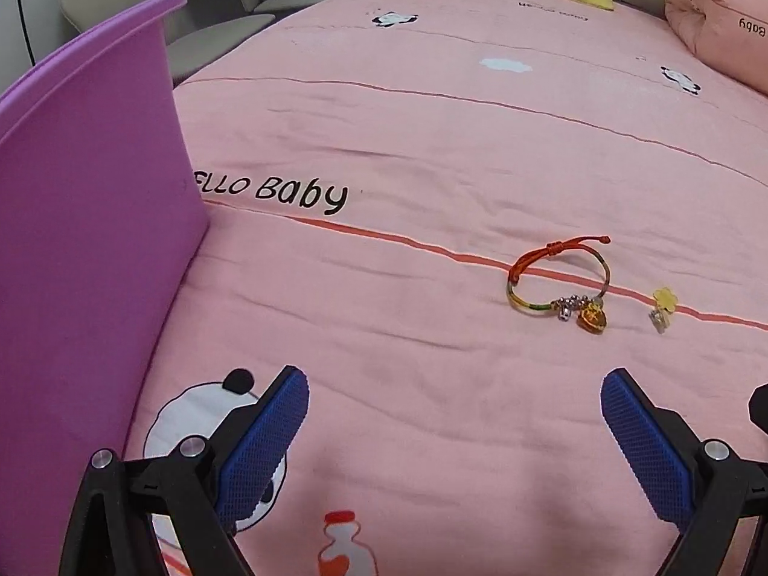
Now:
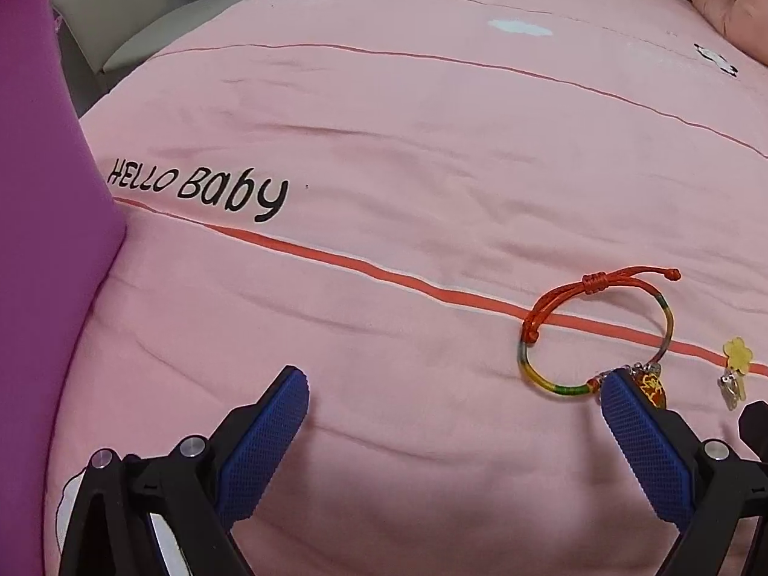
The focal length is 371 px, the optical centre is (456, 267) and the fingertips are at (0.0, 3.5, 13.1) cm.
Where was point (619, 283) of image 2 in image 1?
[570, 247]
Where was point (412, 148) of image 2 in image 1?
[430, 166]
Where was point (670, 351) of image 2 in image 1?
[610, 292]
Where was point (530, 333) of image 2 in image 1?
[513, 277]
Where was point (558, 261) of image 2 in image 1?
[532, 237]
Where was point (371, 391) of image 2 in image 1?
[415, 311]
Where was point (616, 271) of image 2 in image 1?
[568, 240]
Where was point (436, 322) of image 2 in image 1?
[454, 273]
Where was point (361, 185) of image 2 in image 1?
[399, 191]
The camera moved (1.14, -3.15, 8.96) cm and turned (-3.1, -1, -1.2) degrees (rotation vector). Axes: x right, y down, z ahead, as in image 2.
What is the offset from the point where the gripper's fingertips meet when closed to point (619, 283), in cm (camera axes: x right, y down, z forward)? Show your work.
Match in image 1: (570, 247)
Lens distortion: small
Corrected for the turn = (570, 247) rotated by (3.1, 1, 1.2) degrees = (578, 229)
Shift in y = 229 − 283 = -54 px
Pixels from centre = 229 − 267 = -38 px
Depth = (focal length × move down − pixels from centre × move ahead) / shift = (371 × (-3.15) − (-38) × 8.96) / (-54) = (-1168.65 − (-340.48)) / (-54) = -828.17 / (-54) = 15.3 cm
Right of the camera ≈ 7.3 cm
Down from the camera ≈ 0.7 cm
Offset = (right, down, depth) − fingertips = (7.3, 0.7, 15.3) − (0.0, 3.5, 13.1) = (7.3, -2.8, 2.2) cm
Is that point where the fingertips would close? no
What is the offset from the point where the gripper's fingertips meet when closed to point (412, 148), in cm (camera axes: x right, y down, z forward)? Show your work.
Match in image 1: (430, 166)
Lens distortion: too large to triangulate
Depth by eye ≈ 20.7 cm
Right of the camera ≈ -2.6 cm
Down from the camera ≈ -6.9 cm
Offset = (right, down, depth) − fingertips = (-2.6, -6.9, 20.7) − (0.0, 3.5, 13.1) = (-2.6, -10.4, 7.6) cm
Is that point where the fingertips would close? no
